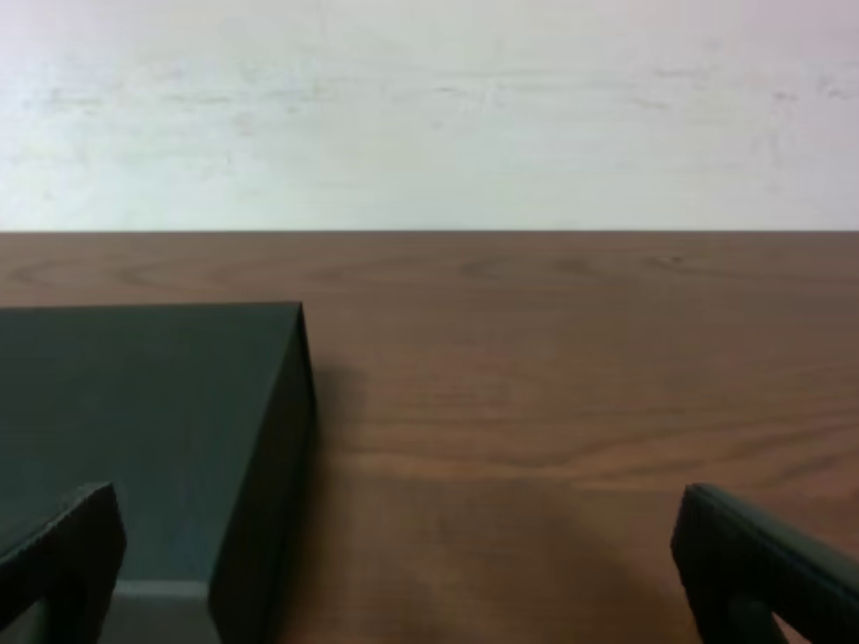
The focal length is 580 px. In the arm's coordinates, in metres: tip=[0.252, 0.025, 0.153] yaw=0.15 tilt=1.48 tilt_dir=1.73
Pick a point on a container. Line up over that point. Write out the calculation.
Container: at (95, 412)
Spot straight below the gripper: below the image
Offset right in the image ≈ -0.139 m
Offset up in the image ≈ 0.136 m
Image right, in the arm's axes = (cos(yaw), sin(yaw)) = (cos(0.15), sin(0.15)) = (0.989, 0.149)
Image up, in the arm's axes = (-sin(yaw), cos(yaw)) = (-0.149, 0.989)
Move = offset right × image right + offset up × image up = -0.139 × (0.989, 0.149) + 0.136 × (-0.149, 0.989) = (-0.158, 0.114) m
New position = tip + move = (0.252, 0.025) + (-0.158, 0.114) = (0.094, 0.139) m
Distance to move = √((-0.158)² + 0.114²) = 0.195 m
Lined up before the move (within 0.02 m)? 0.195 ≥ 0.02, so no
